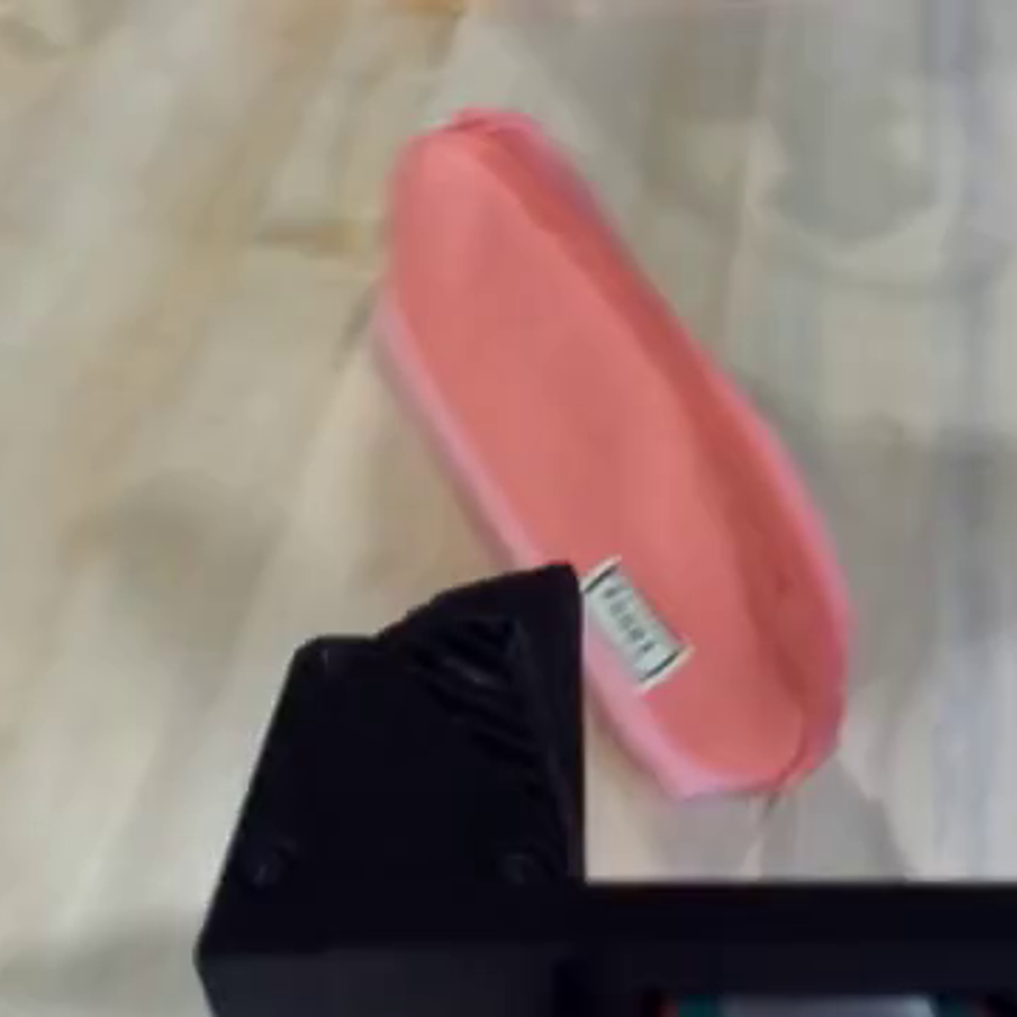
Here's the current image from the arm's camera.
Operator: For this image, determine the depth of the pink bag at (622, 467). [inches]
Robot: I'd estimate 11.7 in.
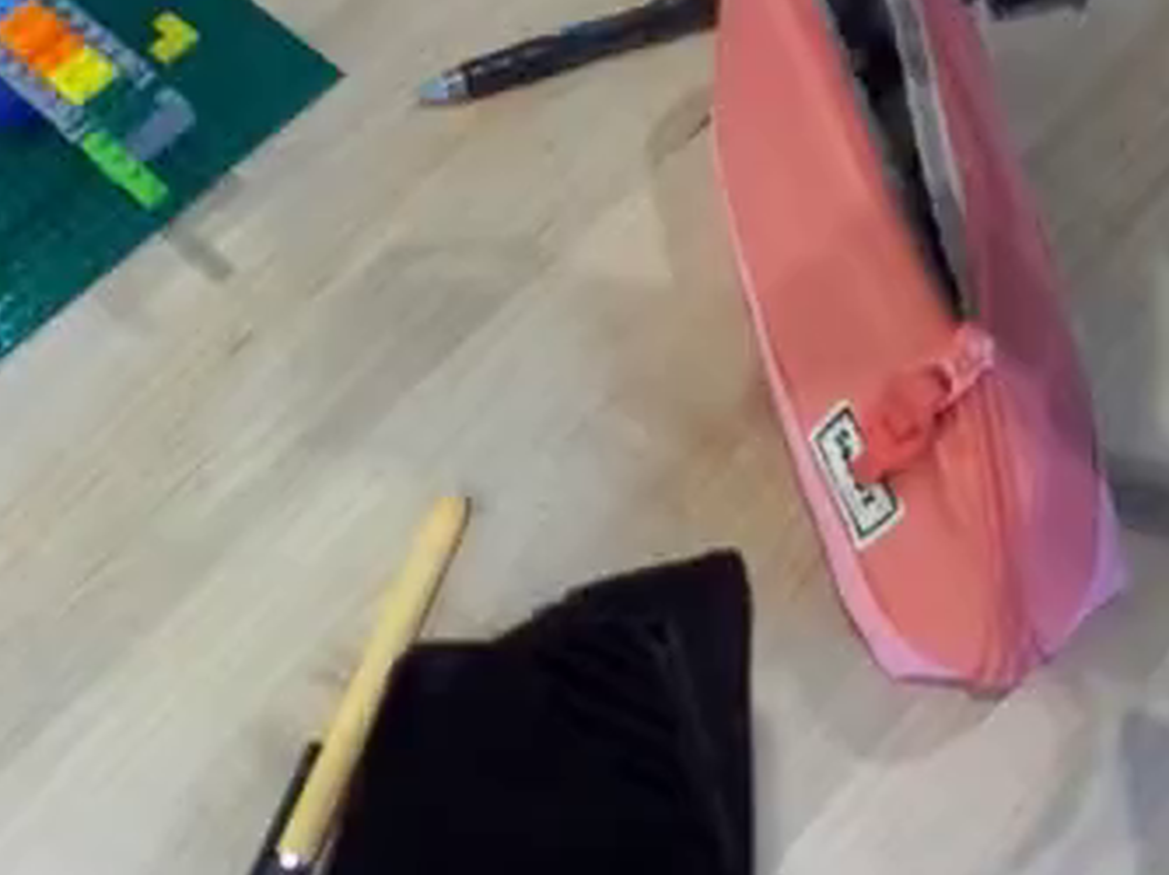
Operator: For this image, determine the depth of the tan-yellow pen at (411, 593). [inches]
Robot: I'd estimate 14.7 in.
